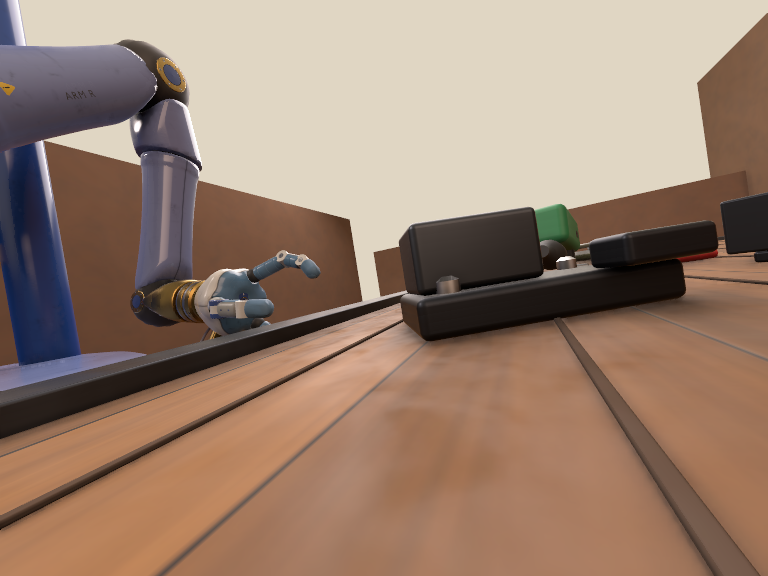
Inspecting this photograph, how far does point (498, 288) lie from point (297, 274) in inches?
109.99

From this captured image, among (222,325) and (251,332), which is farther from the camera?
(222,325)

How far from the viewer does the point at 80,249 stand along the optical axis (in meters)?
1.428

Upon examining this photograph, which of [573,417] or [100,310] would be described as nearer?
[573,417]

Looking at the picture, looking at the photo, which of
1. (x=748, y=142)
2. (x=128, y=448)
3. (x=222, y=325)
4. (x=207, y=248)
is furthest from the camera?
(x=748, y=142)

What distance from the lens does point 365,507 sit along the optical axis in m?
0.051

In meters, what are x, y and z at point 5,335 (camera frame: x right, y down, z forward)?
(-1.619, 0.203, 1.188)

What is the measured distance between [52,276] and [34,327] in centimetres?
6.4

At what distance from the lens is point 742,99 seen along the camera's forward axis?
2707 mm

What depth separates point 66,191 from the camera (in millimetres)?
1411

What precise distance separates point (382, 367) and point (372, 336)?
0.082 m

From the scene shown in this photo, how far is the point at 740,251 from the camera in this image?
0.304 meters

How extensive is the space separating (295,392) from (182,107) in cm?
50.8

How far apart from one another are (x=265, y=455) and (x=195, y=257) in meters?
2.273

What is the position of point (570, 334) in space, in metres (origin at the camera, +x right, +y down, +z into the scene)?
(0.090, 0.023, 0.135)

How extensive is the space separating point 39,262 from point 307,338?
368 mm

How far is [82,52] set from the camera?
0.319m

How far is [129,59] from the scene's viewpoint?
35.5 cm

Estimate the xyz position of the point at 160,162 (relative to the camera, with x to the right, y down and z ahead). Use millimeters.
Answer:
(-324, -182, 403)

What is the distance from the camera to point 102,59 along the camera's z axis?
1.084ft

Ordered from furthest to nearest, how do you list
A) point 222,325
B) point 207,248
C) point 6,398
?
point 207,248 → point 222,325 → point 6,398

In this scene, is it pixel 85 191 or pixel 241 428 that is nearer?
pixel 241 428

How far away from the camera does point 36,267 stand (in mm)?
341
